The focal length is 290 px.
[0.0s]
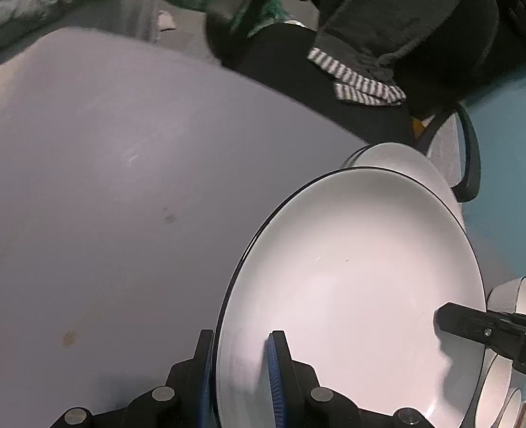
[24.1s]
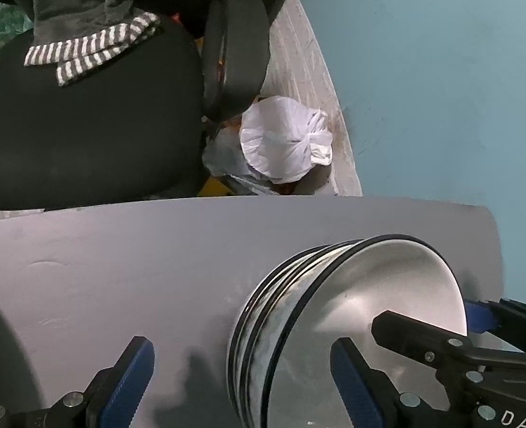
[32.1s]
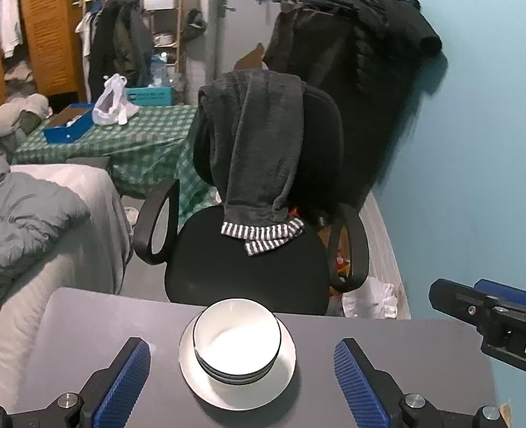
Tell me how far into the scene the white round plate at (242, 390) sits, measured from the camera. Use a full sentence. The distance between the lens and the white round plate at (242, 390) is 32.8 cm.
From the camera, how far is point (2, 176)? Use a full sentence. Point (2, 176) has a depth from the camera of 88.3 cm.
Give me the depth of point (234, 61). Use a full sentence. As far as I can tell, point (234, 61) is 255.7 cm from the camera.
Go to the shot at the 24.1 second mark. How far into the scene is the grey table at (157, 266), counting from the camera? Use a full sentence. Looking through the camera, the grey table at (157, 266) is about 15.3 cm away.
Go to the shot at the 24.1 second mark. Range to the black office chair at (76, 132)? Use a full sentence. Along the camera's viewing axis, the black office chair at (76, 132) is 35.6 cm out.
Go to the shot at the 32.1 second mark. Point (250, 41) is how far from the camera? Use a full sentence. Point (250, 41) sits 240.6 cm from the camera.
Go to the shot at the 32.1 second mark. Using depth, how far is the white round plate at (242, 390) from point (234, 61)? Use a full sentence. The real-world distance between the white round plate at (242, 390) and point (234, 61) is approximately 282.1 cm.
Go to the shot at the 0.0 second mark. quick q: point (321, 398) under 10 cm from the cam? Yes
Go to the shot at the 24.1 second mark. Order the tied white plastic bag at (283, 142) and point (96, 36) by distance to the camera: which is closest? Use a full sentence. Of the tied white plastic bag at (283, 142) and point (96, 36), nearest the camera position is point (96, 36).
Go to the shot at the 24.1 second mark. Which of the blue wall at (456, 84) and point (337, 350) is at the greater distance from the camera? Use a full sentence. From the camera's viewpoint, the farther of the blue wall at (456, 84) and point (337, 350) is the blue wall at (456, 84).
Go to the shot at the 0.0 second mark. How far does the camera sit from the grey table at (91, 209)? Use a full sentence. The grey table at (91, 209) has a depth from the camera of 16.6 cm.
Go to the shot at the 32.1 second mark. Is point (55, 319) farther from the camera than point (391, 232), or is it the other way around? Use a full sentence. Of the two, point (55, 319) and point (391, 232), the farther is point (391, 232).
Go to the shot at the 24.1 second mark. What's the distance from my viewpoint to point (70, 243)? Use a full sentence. In camera coordinates, point (70, 243) has a depth of 13.9 cm.
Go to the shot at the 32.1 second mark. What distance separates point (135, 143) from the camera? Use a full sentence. Along the camera's viewing axis, point (135, 143) is 137.6 cm out.
